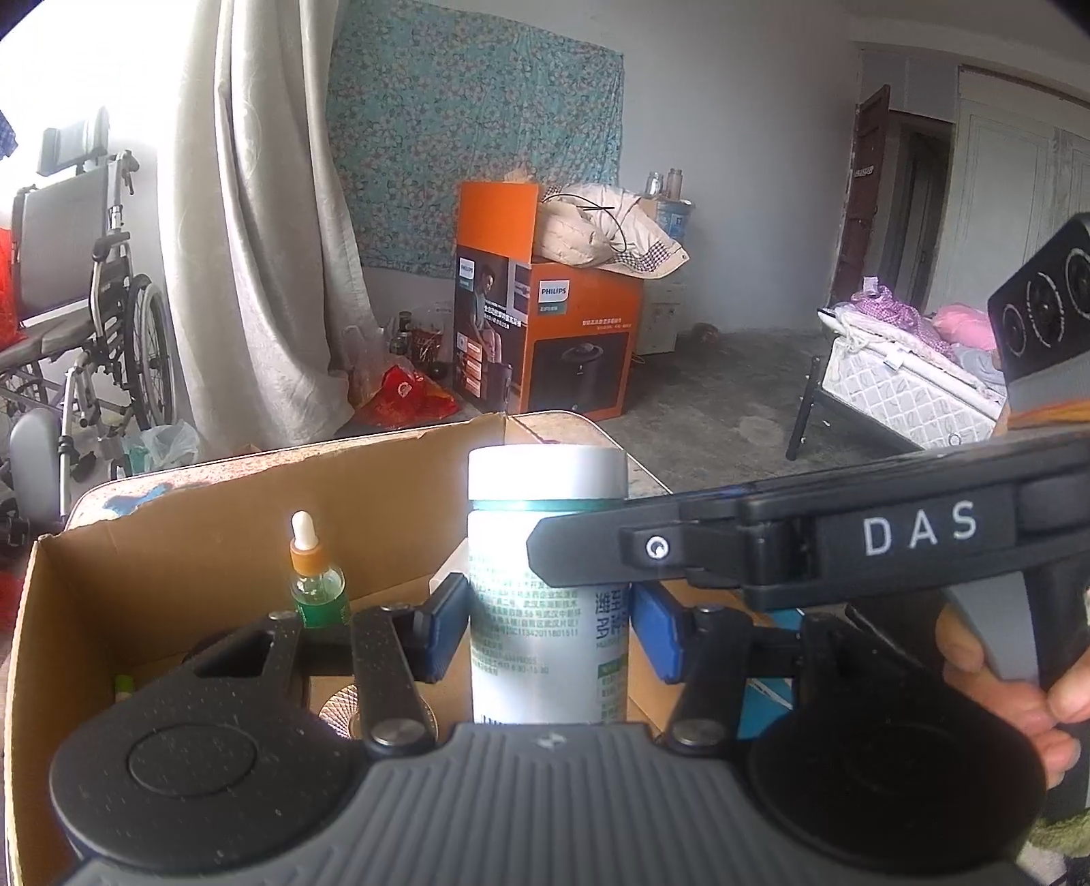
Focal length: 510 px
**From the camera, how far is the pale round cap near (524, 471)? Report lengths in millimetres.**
~119 millimetres

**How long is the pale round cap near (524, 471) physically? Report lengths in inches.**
~1.6 inches

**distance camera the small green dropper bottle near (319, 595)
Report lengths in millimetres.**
~254 millimetres

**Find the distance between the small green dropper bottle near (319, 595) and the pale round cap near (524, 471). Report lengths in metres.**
~0.194 metres

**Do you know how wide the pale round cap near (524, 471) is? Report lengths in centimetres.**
~1.3 centimetres

